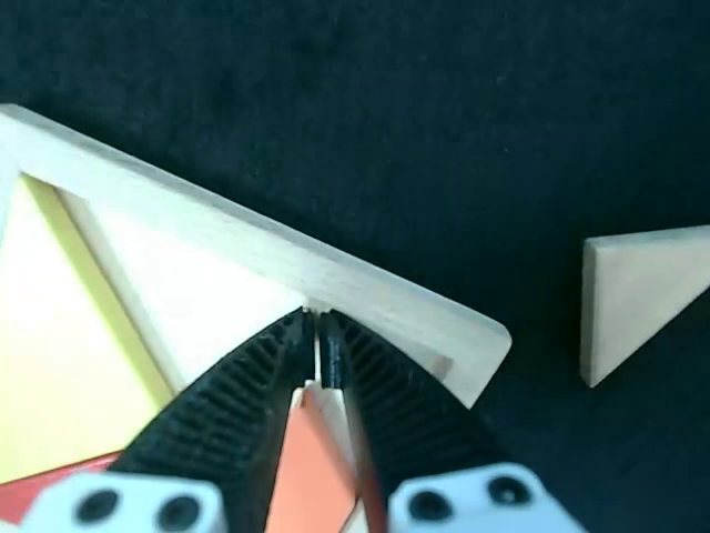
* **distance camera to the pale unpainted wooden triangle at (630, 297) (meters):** 0.111
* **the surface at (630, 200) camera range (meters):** 0.114
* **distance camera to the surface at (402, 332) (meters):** 0.121
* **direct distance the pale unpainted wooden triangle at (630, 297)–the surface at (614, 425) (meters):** 0.045
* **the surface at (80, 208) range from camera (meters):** 0.117
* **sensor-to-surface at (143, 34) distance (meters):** 0.106
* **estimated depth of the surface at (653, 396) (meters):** 0.132
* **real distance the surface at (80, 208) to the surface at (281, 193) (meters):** 0.046
